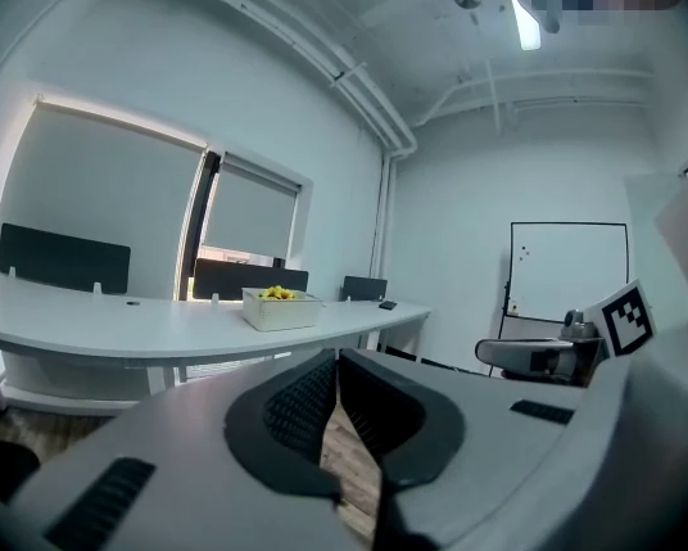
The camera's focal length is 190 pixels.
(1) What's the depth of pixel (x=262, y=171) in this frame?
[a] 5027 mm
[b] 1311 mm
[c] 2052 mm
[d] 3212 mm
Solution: b
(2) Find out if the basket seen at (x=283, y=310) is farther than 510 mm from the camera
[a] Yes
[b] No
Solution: a
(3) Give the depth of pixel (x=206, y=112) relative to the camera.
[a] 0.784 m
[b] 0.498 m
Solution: a
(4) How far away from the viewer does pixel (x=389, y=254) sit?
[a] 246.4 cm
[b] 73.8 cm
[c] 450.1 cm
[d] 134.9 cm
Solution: a
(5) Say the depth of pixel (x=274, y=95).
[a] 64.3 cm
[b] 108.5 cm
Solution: b
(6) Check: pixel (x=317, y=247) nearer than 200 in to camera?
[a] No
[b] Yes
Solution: b
